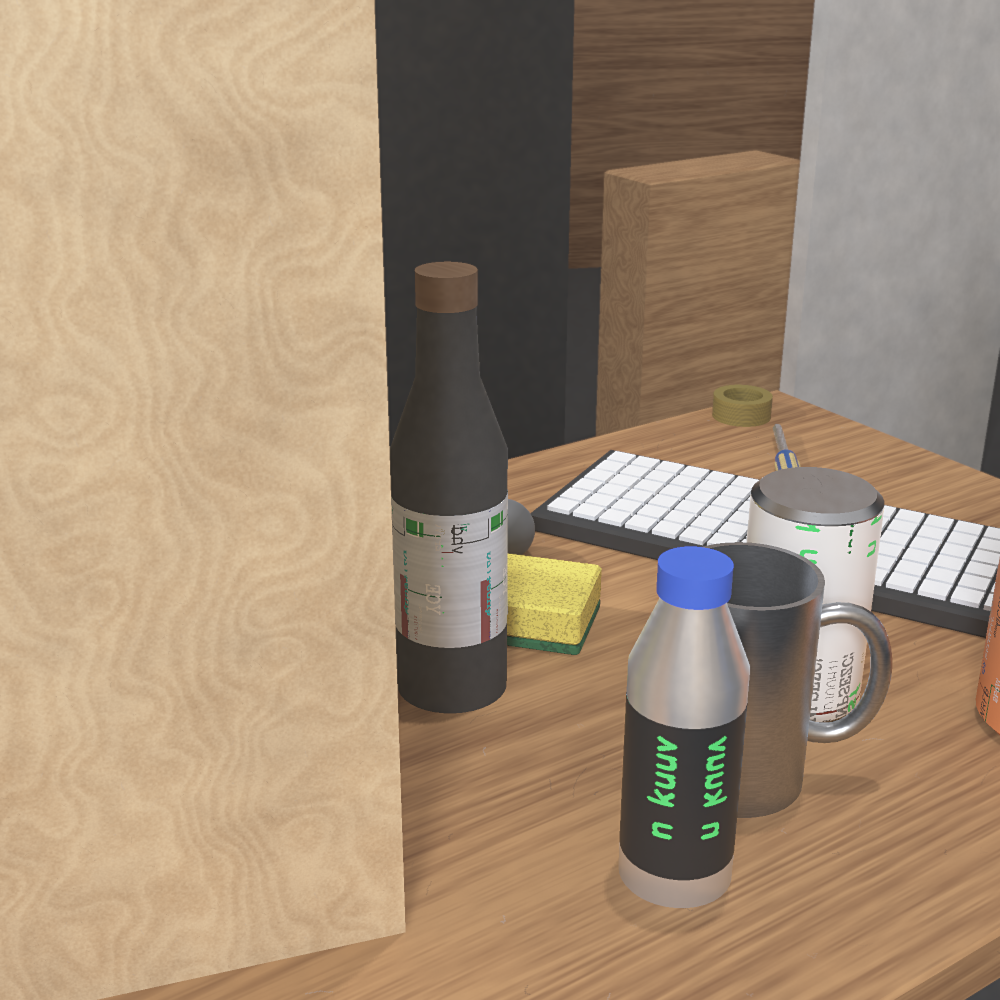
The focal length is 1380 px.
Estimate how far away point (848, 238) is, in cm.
210.6
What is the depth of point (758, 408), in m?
1.102
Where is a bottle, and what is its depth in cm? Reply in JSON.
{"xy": [684, 736], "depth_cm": 55.4}
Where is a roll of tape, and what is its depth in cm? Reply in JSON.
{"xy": [742, 405], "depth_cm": 109.9}
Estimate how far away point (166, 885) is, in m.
0.530
